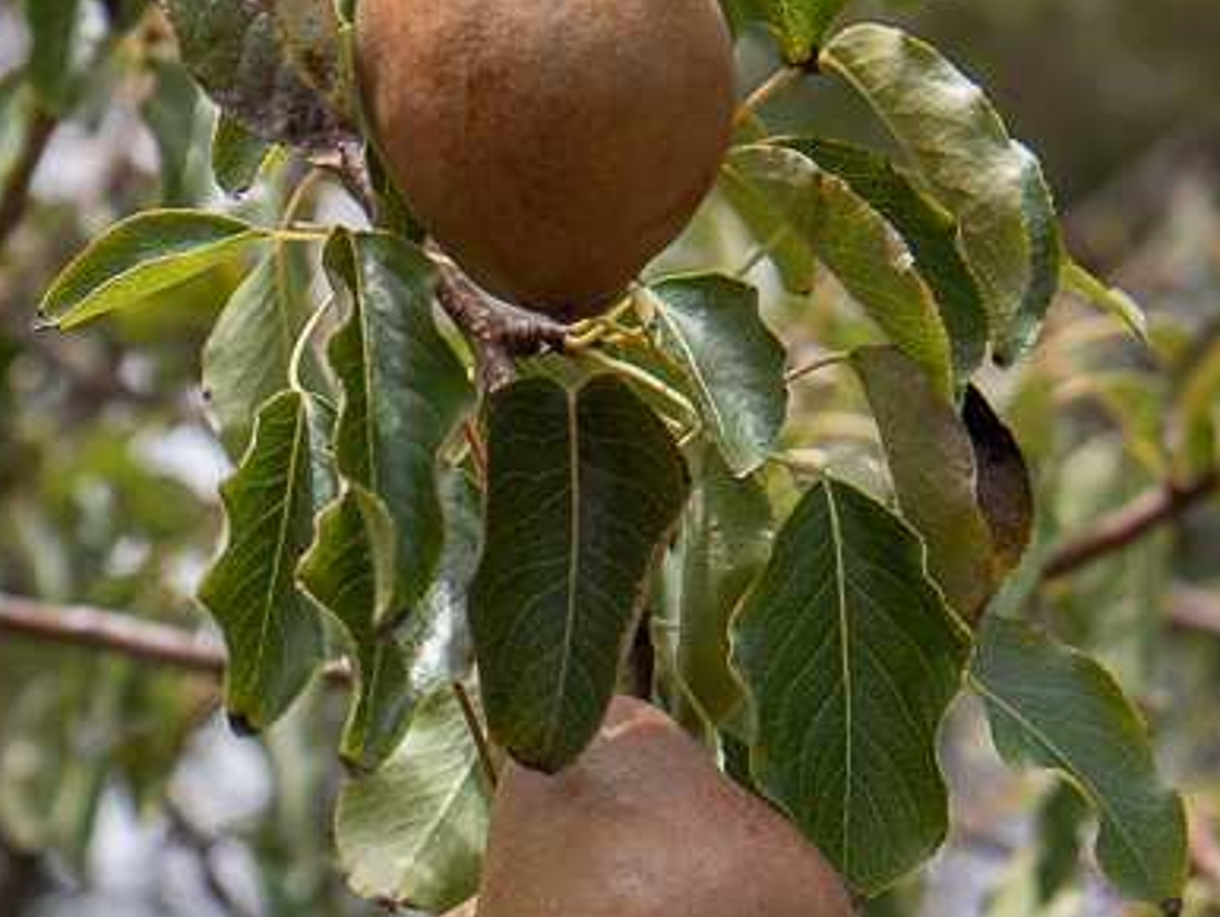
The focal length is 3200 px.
<question>How long is the green leaf at x=851, y=684 from one end to the other?</question>
<answer>0.073 metres</answer>
<question>Please report the distance between the lens and the green leaf at x=851, y=684.</question>
<answer>0.561 metres</answer>
<question>Quick one: is the green leaf at x=851, y=684 under 0.09 metres wide? Yes or no?</question>
<answer>Yes</answer>
<question>Where along the depth axis is the pear at x=529, y=14, counting from the camera?</question>
<answer>0.498 metres</answer>
